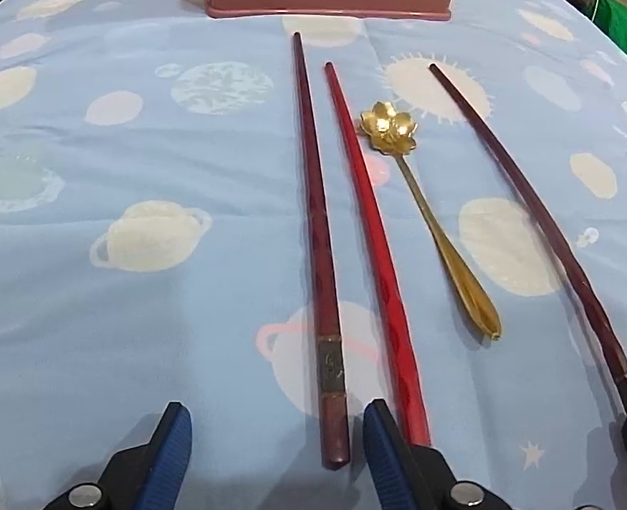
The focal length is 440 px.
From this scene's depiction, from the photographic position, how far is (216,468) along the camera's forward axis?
11.3 centimetres

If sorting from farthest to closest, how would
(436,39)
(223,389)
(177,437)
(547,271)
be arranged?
(436,39) > (547,271) > (223,389) > (177,437)

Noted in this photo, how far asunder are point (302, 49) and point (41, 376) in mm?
219

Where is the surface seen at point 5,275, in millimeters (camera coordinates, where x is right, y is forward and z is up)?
(-117, 138, -5)

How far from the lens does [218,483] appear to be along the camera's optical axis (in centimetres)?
11.0

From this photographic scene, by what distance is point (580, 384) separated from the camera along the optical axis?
0.462 ft

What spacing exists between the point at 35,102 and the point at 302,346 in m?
0.197

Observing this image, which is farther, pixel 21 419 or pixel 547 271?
pixel 547 271

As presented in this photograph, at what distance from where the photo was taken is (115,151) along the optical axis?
180 millimetres

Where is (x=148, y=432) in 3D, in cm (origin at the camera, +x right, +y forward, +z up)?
(-4.8, 11.6, -5.2)

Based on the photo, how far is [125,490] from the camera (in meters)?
0.073

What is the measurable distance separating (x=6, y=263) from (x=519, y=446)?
19.9cm

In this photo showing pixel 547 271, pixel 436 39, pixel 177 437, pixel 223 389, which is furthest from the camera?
pixel 436 39

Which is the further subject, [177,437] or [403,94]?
[403,94]

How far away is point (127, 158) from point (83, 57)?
112mm

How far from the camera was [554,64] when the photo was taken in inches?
11.36

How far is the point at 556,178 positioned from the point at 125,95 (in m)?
0.228

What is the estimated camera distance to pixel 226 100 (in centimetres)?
20.7

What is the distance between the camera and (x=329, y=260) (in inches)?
6.14

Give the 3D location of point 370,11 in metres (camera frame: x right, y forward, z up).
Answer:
(0.044, 0.282, 0.175)

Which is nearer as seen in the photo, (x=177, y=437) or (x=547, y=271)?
(x=177, y=437)

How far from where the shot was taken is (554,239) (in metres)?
0.180

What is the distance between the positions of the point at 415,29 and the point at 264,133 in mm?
162
